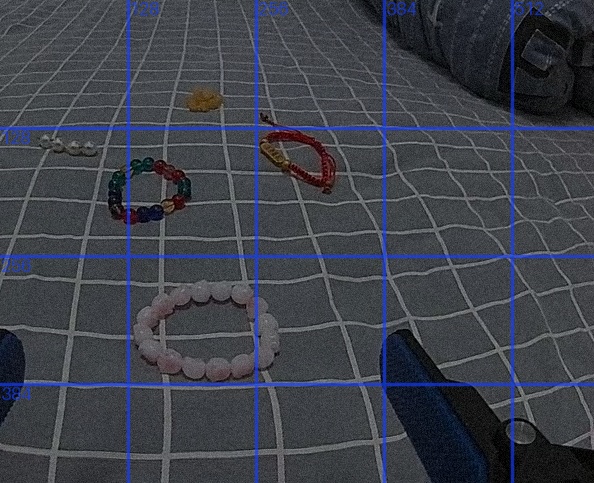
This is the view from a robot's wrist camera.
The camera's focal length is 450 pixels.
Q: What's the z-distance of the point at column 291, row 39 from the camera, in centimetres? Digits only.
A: 65
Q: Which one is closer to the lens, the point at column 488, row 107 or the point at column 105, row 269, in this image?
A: point at column 105, row 269
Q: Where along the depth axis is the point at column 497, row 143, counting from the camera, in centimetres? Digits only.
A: 44
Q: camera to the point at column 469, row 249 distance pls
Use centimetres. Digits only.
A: 31
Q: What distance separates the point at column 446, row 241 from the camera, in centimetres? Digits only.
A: 32
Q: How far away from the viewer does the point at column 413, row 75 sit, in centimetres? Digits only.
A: 60
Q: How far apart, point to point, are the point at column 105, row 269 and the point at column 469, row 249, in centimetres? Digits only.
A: 25
